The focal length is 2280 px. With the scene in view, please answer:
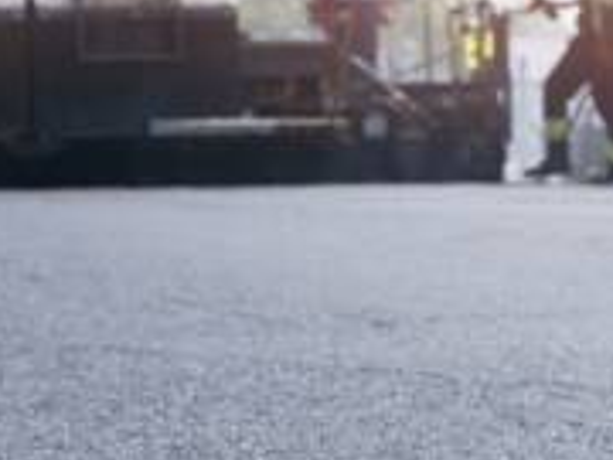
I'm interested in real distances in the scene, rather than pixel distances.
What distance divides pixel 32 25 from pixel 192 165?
143 centimetres

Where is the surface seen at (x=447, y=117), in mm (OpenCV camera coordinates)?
(888, -706, 14287)

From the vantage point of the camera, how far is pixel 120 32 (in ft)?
40.5

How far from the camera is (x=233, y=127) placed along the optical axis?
12622 millimetres

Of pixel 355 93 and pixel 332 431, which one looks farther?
pixel 355 93

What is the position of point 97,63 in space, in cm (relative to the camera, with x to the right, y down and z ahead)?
(-112, -90, 1223)

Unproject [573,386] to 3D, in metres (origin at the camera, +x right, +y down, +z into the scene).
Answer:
(0.45, 0.26, 3.81)

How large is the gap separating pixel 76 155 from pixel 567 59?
3976 millimetres

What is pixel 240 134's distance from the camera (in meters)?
12.7

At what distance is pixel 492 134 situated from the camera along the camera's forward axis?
14.4 metres

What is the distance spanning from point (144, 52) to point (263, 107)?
127 centimetres

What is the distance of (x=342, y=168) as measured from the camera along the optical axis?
44.5 feet

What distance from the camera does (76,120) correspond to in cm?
1238

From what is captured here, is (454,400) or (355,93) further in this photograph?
(355,93)

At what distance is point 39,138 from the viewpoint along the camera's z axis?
487 inches

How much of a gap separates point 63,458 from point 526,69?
792 inches

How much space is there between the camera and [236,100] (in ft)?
41.6

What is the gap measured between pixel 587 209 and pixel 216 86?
3.55 meters

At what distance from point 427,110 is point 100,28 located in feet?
8.71

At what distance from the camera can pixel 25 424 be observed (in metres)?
3.55
